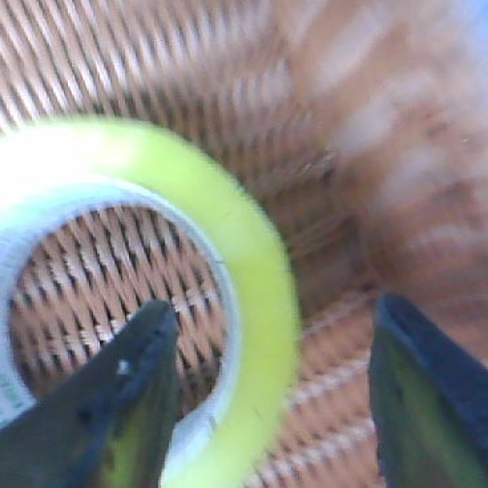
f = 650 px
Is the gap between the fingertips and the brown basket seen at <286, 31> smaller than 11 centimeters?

No

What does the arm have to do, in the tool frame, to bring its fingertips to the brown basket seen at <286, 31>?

Right by 0.8 centimeters, up by 4.4 centimeters, forward by 13.4 centimeters

